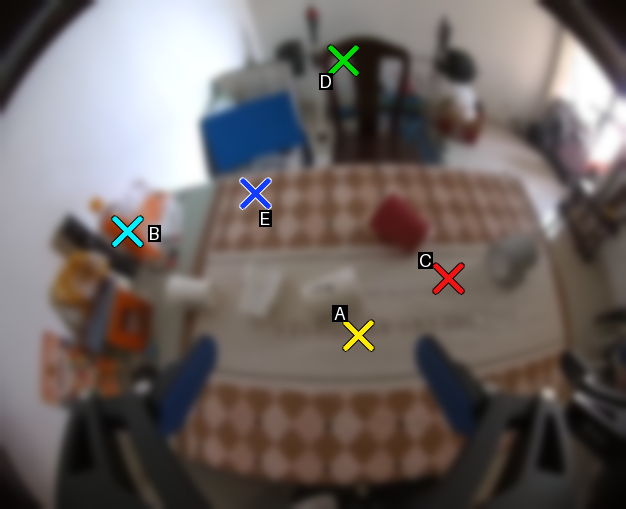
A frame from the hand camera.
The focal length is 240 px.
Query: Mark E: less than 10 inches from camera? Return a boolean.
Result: false
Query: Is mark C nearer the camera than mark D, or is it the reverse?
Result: mark C
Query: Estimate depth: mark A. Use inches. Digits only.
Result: 15.9
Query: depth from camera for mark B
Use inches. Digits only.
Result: 16.4
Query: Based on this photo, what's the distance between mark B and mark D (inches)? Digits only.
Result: 86.0
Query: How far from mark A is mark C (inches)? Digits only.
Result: 8.4
